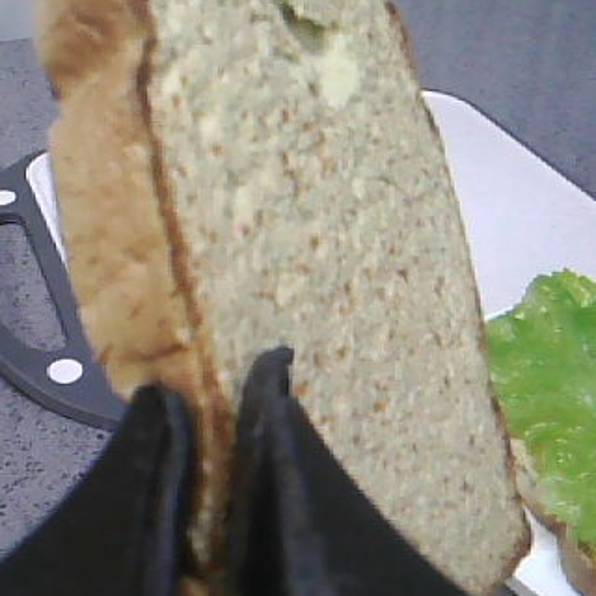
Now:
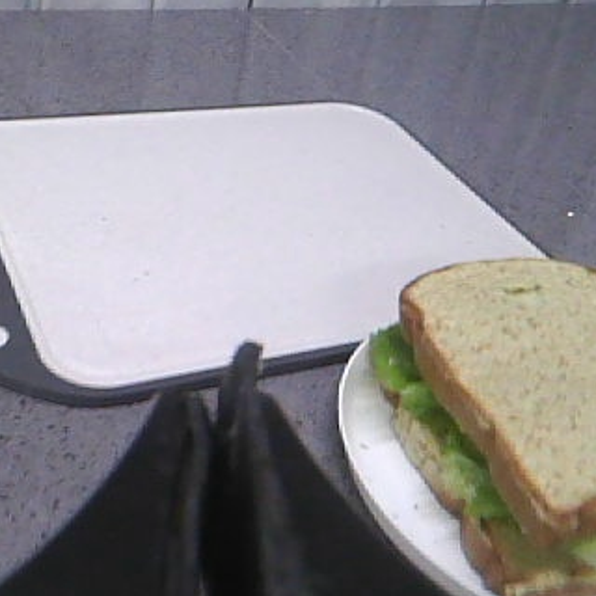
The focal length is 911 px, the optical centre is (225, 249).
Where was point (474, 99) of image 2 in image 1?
[553, 69]
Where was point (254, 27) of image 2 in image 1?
hidden
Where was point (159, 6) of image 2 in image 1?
hidden
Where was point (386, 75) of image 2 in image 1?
[457, 53]
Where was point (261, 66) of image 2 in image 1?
hidden
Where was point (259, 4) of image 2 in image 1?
out of view
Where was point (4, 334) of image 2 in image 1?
[79, 367]
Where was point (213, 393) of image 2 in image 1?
hidden
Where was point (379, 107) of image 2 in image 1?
[450, 89]
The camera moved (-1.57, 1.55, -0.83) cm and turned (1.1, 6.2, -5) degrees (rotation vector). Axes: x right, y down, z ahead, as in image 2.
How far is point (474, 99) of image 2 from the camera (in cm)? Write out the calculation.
Match in image 1: (553, 69)
Lens distortion: small
Without the rotation = (553, 69) rotated by (-1.1, -6.2, 5) degrees = (458, 117)
Disparity in y = 117 − 99 = 18 px
Pixels from centre = 117 − 249 = -132 px
Depth = (focal length × move down − pixels from centre × move ahead) / disparity = (911 × 1.55 − (-132) × (-0.83)) / 18 = (1412.05 − 109.56) / 18 = 1302.49 / 18 = 72.4 cm
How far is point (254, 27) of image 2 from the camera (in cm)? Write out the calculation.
Match in image 1: hidden, so can't triangulate
Depth ≈ 77.2 cm
